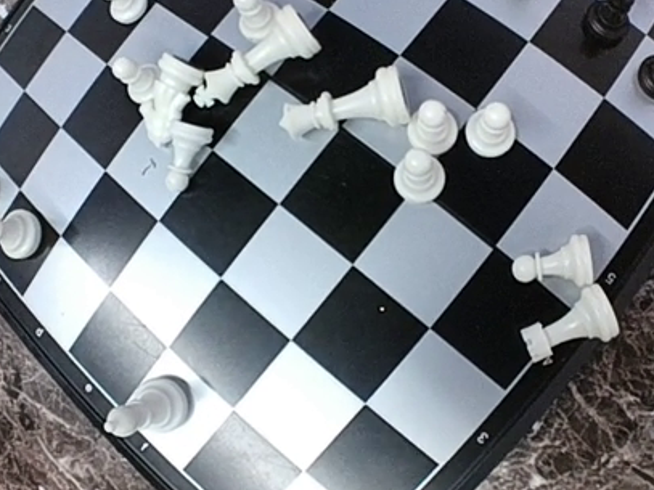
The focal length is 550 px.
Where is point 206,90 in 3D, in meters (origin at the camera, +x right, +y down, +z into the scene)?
(-0.041, -0.052, 0.179)

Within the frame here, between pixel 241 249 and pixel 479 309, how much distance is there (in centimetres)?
7.9

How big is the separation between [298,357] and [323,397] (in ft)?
0.05

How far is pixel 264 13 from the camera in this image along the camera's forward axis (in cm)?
17.8

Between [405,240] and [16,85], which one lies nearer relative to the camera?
[405,240]

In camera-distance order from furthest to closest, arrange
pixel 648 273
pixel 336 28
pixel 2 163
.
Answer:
pixel 2 163 → pixel 336 28 → pixel 648 273

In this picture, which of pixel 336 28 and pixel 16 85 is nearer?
pixel 336 28

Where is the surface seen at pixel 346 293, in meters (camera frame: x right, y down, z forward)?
(0.006, 0.015, 0.174)

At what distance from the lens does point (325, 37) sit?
18.3cm

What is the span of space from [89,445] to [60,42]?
0.17 m

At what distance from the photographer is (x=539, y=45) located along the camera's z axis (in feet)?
0.55

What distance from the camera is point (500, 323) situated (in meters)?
0.17

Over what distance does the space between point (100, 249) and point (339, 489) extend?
0.395 feet

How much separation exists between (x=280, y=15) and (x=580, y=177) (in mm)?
110

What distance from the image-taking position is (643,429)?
0.547ft

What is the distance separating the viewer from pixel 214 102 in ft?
0.60

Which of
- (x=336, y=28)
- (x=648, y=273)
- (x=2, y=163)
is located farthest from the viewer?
(x=2, y=163)

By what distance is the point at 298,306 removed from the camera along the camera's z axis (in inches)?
6.96

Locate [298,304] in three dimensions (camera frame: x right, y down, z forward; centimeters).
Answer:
(-0.9, 1.9, 17.7)

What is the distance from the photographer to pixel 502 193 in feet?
0.55

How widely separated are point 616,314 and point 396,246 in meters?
0.07

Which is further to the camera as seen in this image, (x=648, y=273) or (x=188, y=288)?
(x=188, y=288)

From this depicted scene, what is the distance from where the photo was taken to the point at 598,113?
0.16 metres
